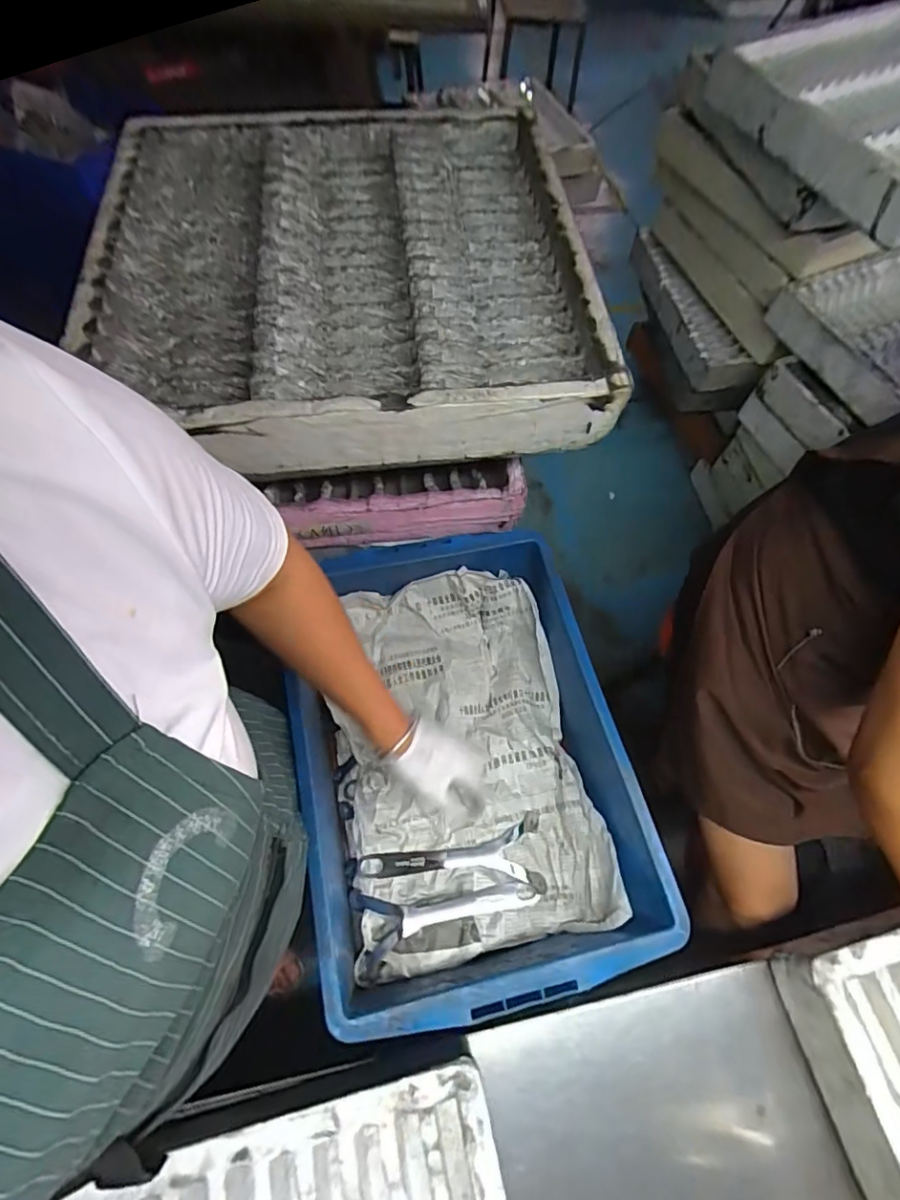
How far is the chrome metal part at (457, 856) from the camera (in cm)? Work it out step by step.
Opposite edges: (355, 870), (535, 874)
Physical size ≈ 21.3 cm
Size in the image = sqrt((535 - 355)^2 + (874 - 870)^2) = 180 px
Focal length ≈ 540 px
Depth = focal length * physical size / size in the image = 540 * 21.3 / 180 = 63.9 cm
